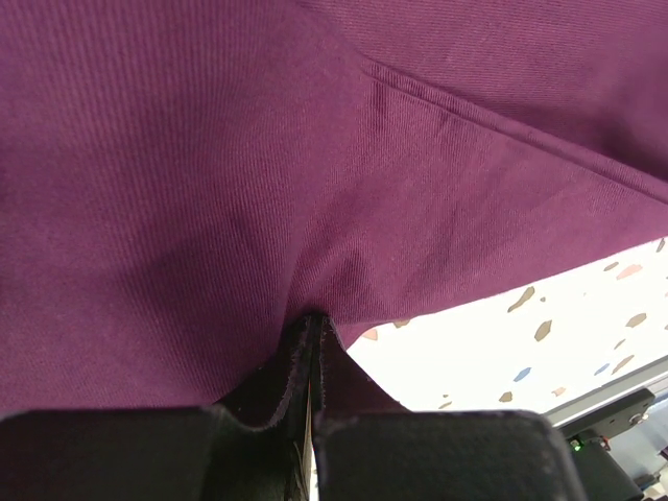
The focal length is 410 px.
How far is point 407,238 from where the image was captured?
151 millimetres

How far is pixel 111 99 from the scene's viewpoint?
3.25 inches

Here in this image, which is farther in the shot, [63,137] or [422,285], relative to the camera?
[422,285]

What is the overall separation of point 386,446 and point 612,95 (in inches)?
6.75

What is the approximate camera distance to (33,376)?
12.2cm

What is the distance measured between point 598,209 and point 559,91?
0.185 feet

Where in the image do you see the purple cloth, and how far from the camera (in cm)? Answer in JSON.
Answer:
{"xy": [209, 157], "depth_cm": 9.8}

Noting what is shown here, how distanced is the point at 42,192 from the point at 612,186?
194 millimetres

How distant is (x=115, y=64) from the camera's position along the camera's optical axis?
7.9cm

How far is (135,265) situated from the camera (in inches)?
4.11

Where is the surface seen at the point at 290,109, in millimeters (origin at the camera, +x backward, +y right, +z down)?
(-103, -13, -37)

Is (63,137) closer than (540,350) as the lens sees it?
Yes

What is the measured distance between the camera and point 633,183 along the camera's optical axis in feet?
0.544

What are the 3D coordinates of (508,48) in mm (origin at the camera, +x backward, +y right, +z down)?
(-124, 52, -63)

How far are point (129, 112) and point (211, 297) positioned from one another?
0.054 m

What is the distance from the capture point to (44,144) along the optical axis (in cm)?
8.5

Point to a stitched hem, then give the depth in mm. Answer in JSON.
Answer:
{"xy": [501, 127], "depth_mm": 138}

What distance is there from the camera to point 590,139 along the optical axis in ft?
0.525

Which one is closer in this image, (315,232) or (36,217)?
(36,217)
